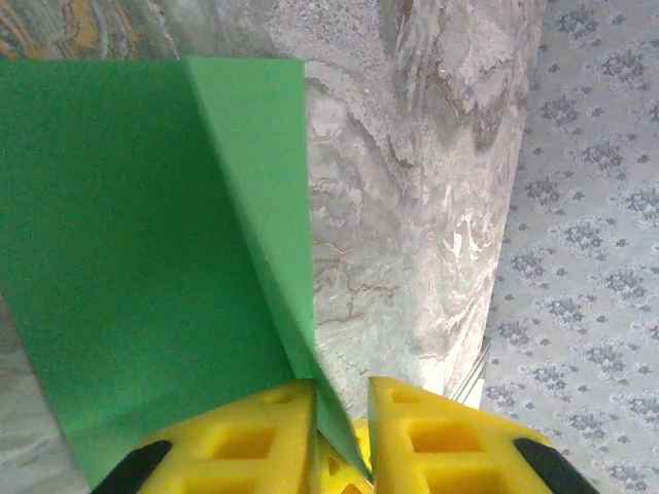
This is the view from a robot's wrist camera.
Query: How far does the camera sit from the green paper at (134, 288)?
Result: 9.8 cm
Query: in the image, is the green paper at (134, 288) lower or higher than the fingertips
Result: higher
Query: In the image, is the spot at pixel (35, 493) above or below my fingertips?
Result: below
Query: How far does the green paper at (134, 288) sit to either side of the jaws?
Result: left by 5.0 cm
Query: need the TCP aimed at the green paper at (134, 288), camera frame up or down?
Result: up
